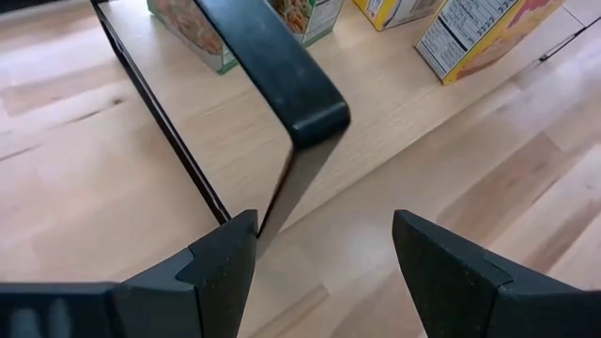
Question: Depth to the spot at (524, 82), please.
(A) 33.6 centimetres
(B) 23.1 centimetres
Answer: A

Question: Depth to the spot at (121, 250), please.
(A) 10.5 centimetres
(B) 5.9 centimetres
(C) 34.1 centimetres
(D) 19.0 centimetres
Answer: D

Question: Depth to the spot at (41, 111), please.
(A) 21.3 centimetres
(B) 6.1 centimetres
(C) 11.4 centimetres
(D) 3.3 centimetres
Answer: A

